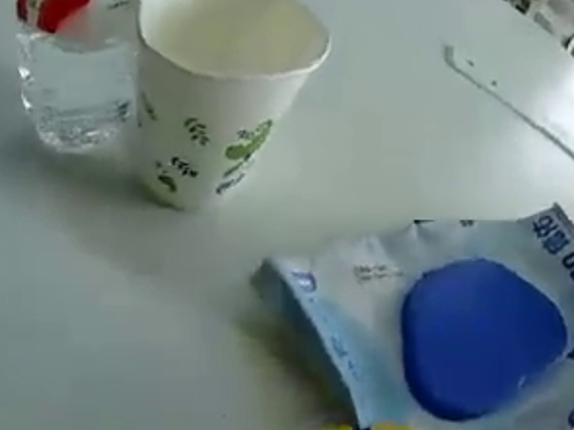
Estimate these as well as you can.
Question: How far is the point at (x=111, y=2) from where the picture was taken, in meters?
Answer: Depth: 0.114 meters.

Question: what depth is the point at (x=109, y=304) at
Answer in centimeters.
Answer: It's about 14.1 centimeters away.

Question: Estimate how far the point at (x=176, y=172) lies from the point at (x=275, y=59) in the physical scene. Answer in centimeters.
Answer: That's roughly 5.9 centimeters.

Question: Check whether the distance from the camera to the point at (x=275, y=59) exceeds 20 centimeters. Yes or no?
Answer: No

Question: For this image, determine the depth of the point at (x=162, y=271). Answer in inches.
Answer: Roughly 6.1 inches.

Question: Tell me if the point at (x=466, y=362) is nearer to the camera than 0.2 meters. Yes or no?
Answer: Yes

